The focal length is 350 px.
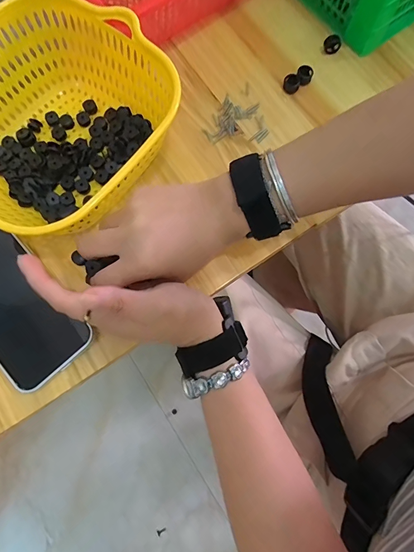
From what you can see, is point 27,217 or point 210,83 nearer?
point 27,217

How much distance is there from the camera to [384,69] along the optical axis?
381mm

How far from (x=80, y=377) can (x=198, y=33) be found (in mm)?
388

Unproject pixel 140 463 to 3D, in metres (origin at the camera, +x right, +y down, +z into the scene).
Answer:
(-0.184, 0.519, 0.976)

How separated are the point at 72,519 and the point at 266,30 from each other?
3.819ft

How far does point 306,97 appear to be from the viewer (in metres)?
0.377

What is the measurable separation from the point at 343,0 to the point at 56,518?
1235mm

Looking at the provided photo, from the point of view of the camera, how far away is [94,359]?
1.037 ft

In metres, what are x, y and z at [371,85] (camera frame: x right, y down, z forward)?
(0.176, -0.204, 0.378)

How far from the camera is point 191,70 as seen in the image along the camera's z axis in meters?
0.387

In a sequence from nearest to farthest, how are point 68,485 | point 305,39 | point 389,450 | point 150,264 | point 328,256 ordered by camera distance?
1. point 150,264
2. point 389,450
3. point 305,39
4. point 328,256
5. point 68,485

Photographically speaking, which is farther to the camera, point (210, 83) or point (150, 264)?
point (210, 83)

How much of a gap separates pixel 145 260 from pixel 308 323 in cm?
50.8

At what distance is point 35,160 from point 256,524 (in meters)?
0.369

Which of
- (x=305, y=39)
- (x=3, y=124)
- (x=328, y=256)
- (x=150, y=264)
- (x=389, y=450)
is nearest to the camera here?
(x=150, y=264)

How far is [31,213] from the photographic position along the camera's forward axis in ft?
1.075

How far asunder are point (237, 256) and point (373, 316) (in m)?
0.240

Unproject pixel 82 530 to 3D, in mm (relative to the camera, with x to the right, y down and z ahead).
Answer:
(-333, 681, 944)

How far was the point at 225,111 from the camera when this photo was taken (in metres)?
0.373

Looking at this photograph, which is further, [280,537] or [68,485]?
[68,485]

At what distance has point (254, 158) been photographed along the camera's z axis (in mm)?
259

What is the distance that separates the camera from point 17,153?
13.78 inches

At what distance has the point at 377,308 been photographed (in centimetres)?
46.2
